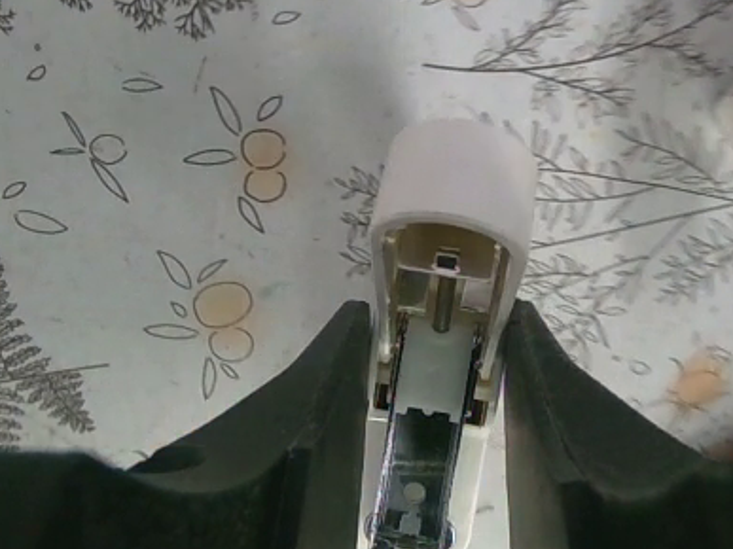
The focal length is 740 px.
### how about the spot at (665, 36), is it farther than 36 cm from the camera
nope

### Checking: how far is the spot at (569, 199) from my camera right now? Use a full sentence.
Along the camera's viewing axis, the spot at (569, 199) is 17.9 cm out.

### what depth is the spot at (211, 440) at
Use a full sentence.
The spot at (211, 440) appears at a camera distance of 8.5 cm.

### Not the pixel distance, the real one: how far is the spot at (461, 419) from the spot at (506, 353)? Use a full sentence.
The vector from the spot at (461, 419) to the spot at (506, 353) has a length of 2.6 cm.

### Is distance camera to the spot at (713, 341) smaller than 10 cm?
nope

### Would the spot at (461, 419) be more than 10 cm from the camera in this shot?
yep

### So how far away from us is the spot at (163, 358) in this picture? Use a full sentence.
Measured from the camera, the spot at (163, 358) is 17.4 cm away.

